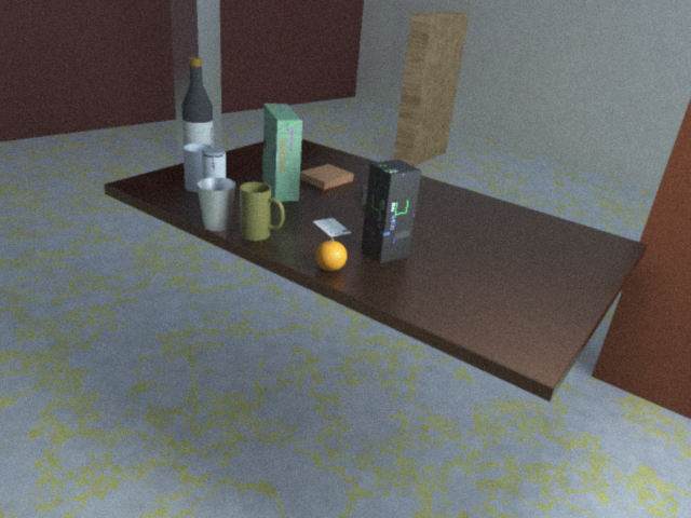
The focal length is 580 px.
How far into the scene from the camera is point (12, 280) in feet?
7.99

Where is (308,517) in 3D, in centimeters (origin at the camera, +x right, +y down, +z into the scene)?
(-9.9, 68.4, 154.3)

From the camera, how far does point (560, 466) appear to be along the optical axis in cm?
177.4

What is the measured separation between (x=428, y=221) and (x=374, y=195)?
281 millimetres

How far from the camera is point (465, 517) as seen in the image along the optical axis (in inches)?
62.36

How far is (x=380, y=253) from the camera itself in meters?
1.20

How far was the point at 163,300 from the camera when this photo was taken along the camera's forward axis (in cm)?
239.4

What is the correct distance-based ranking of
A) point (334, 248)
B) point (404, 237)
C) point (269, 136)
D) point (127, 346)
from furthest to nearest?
point (127, 346) > point (269, 136) > point (404, 237) > point (334, 248)

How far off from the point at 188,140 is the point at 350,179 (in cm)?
44.1

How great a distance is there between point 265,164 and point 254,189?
11.25 inches

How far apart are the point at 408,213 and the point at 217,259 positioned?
171.8 centimetres

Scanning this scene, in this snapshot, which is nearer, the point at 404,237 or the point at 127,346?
the point at 404,237

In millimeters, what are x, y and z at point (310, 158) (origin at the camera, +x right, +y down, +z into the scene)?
(-106, -306, 1768)

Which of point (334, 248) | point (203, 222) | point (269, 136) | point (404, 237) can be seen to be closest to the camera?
point (334, 248)

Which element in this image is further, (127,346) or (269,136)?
(127,346)

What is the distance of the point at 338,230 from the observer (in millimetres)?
1329

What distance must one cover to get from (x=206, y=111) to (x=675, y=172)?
1.40m

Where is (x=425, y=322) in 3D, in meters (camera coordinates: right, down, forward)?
(0.142, 0.111, 1.027)

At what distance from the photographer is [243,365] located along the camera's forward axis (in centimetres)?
207.2

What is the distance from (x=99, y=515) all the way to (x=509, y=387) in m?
1.36

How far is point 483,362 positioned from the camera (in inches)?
37.68

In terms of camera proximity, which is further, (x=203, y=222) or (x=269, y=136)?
(x=269, y=136)

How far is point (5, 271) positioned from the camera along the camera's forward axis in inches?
98.08
